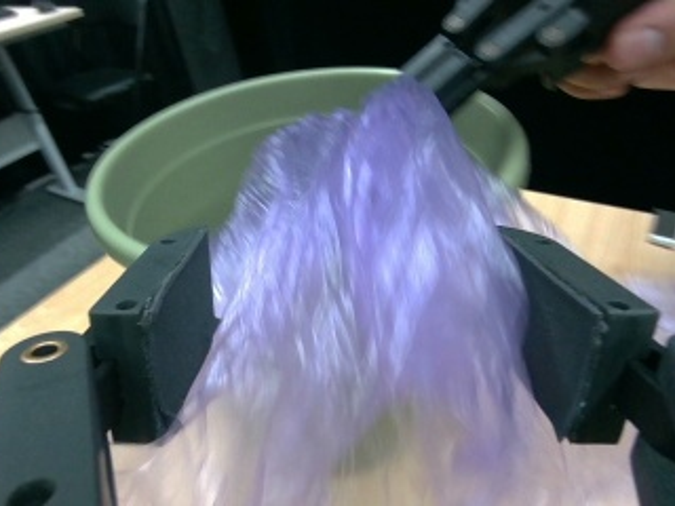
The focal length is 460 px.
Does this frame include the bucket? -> Yes
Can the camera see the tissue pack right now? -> No
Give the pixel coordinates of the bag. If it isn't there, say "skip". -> x=363, y=222
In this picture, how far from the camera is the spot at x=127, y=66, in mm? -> Roughly 2049 mm
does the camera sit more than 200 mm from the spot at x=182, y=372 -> No
